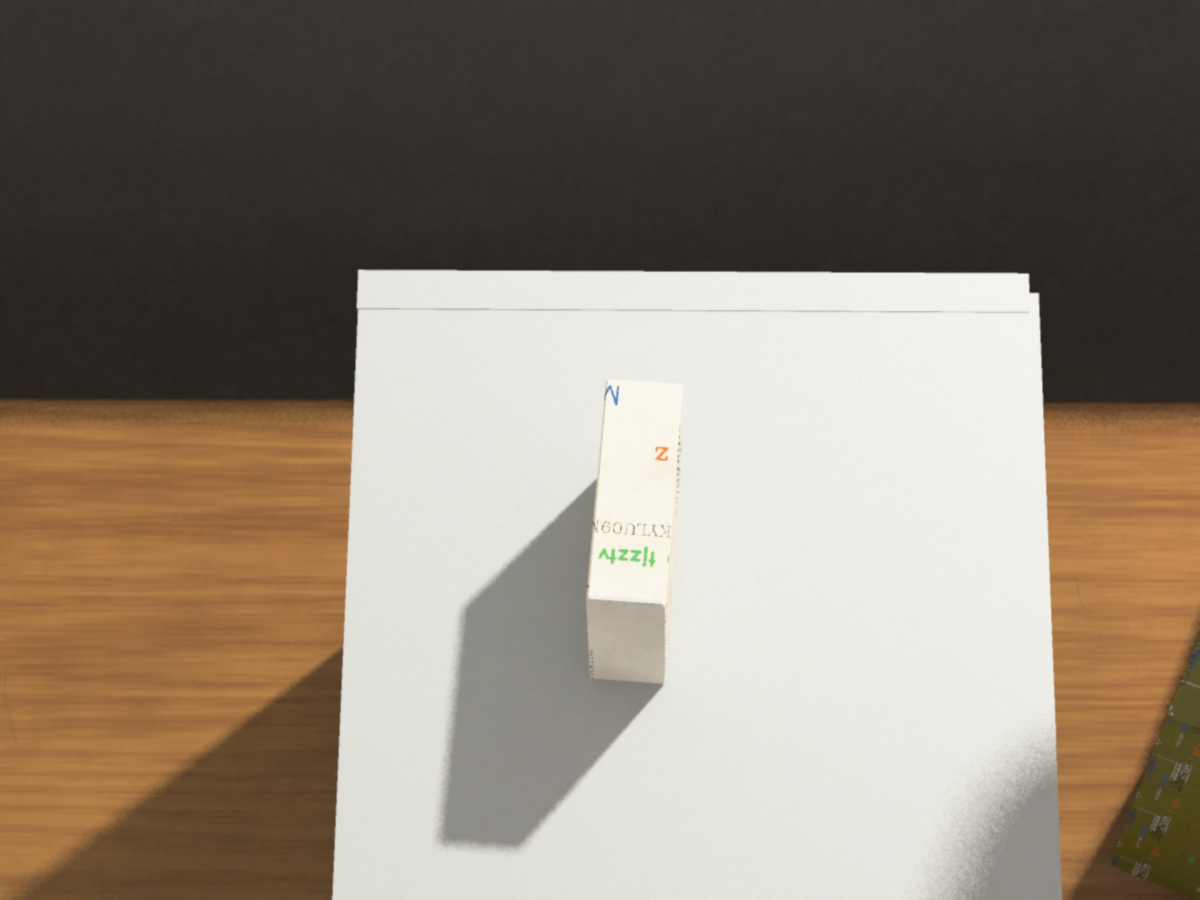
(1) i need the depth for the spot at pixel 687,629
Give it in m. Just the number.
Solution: 1.32
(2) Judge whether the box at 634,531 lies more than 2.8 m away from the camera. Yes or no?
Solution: No
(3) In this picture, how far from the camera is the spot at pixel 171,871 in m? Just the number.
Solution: 1.63
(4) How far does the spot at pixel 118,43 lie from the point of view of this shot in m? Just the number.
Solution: 1.66
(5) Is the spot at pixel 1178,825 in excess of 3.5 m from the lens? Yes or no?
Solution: No
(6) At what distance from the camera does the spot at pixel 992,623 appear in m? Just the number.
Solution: 1.32
